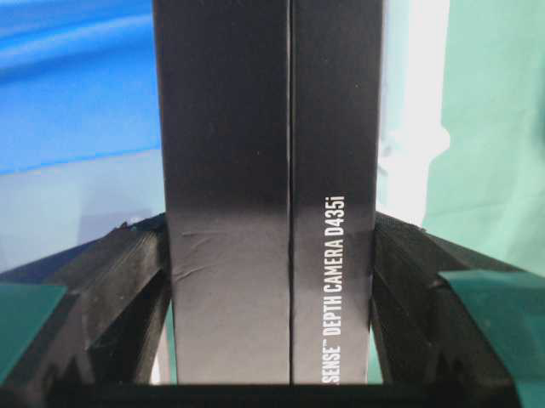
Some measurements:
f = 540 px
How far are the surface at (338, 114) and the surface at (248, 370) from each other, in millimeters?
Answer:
71 millimeters
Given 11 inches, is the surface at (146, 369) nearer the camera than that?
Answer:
Yes
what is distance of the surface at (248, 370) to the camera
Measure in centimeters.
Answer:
14.4 centimeters
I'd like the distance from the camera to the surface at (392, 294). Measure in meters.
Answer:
0.127 meters
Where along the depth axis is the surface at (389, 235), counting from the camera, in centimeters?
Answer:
13.0 centimeters
